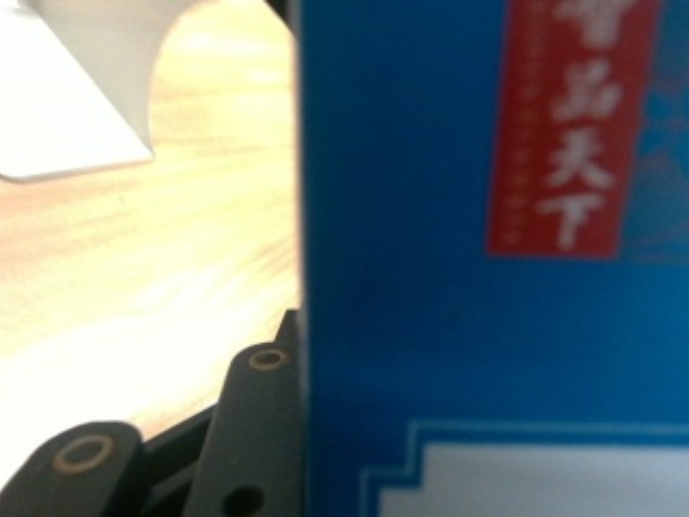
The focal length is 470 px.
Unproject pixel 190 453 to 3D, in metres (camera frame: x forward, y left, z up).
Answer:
(0.077, 0.025, -0.031)

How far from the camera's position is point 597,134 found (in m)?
0.039

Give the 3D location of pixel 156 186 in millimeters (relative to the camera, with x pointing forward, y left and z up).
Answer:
(291, 114, 44)

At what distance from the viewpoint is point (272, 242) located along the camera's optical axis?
1.060ft

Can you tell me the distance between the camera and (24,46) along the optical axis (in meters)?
0.294

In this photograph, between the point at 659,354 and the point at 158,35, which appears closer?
the point at 659,354

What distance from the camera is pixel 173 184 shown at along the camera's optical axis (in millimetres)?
301

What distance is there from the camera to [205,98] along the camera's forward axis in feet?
1.227

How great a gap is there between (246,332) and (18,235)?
4.62 inches

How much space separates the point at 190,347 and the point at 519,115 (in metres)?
0.229

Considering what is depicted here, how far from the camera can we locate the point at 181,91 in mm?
362

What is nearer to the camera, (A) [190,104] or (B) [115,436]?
(B) [115,436]

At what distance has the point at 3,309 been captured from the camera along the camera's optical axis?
204mm

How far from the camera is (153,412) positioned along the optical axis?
21.4cm

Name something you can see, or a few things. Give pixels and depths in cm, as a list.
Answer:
- blue book [567,324]: 4.5 cm

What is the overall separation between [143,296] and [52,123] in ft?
0.382

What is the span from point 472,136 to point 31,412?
0.210 meters

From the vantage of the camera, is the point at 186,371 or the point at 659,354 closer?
the point at 659,354
